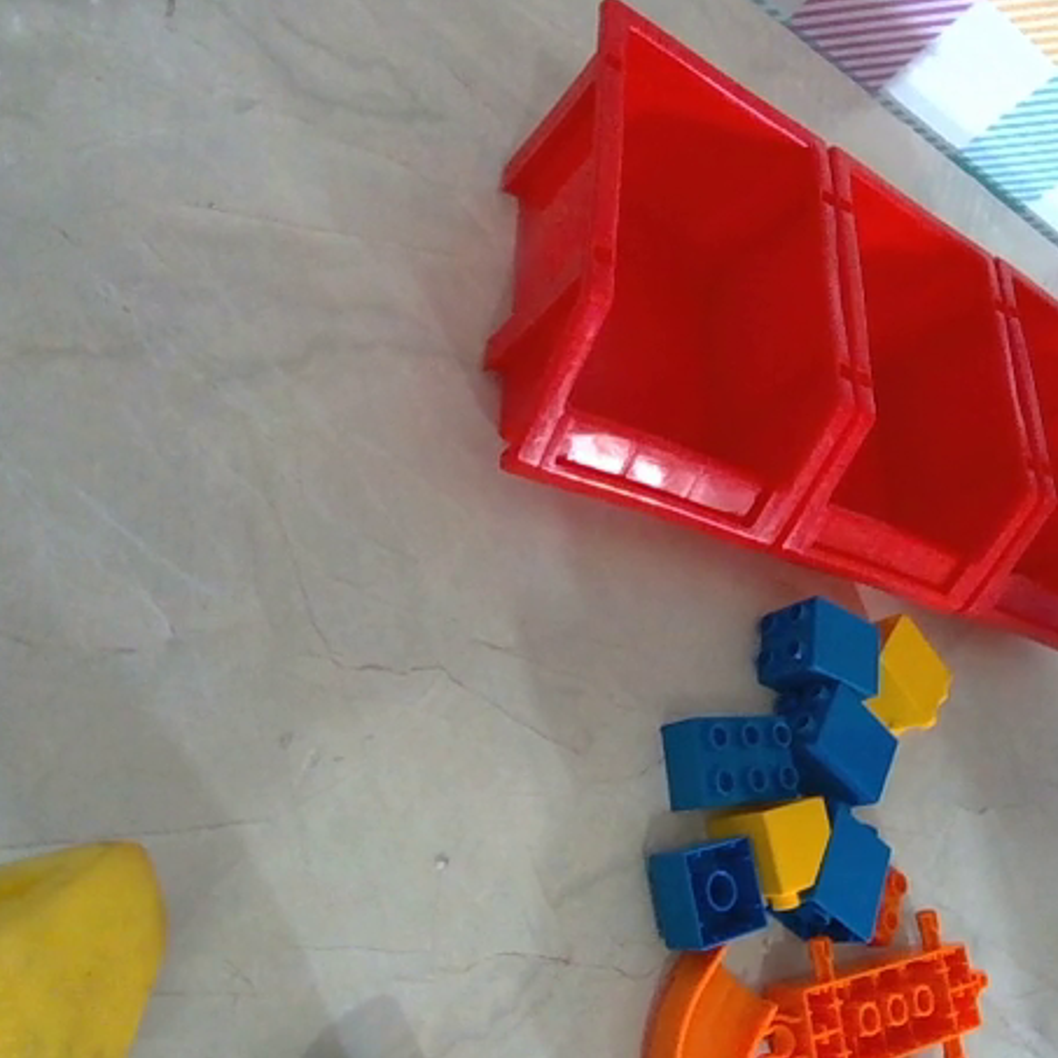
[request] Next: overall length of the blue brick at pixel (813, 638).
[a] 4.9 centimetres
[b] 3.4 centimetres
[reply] a
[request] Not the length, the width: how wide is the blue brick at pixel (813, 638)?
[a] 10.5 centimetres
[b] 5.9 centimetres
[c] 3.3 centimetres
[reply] c
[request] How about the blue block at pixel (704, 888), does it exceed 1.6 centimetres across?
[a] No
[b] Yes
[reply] b
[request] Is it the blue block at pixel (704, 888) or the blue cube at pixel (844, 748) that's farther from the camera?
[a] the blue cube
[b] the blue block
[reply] a
